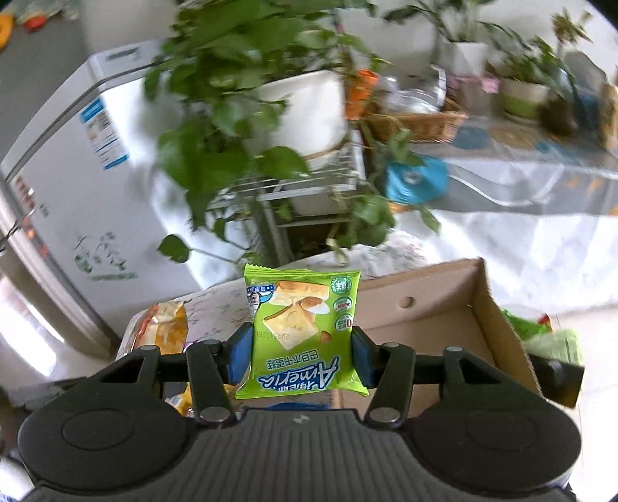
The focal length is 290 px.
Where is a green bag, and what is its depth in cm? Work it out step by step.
Pixel: (301, 311)
Opposite edges: (298, 270), (302, 393)
Span in pixels = sqrt((302 - 298)^2 + (393 - 270)^2) = 123 px
Real span ≈ 5.6 cm
Depth = focal length * real span / span in pixels = 290 * 5.6 / 123 = 13.2 cm
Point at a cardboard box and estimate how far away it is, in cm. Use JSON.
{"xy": [430, 309], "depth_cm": 31.9}
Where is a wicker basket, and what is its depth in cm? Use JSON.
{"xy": [430, 128], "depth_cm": 41.6}
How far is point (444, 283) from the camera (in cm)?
29.6
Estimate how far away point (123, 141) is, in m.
0.323
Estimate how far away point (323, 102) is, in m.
0.354
